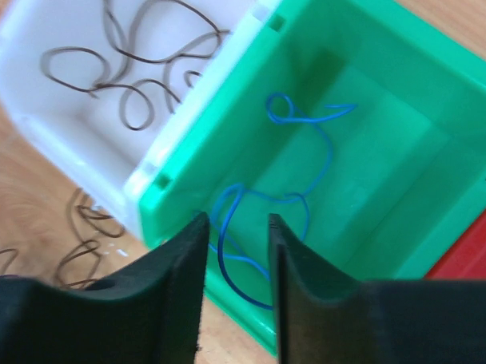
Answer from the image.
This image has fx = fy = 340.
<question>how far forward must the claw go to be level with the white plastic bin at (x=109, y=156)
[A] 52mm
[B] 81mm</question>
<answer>[B] 81mm</answer>
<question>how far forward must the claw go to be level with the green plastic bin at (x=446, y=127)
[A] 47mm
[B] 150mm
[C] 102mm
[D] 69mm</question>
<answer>[D] 69mm</answer>
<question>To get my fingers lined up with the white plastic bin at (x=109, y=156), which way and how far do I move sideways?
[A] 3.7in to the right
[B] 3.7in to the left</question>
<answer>[B] 3.7in to the left</answer>
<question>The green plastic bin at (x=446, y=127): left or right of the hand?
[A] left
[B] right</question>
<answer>[B] right</answer>
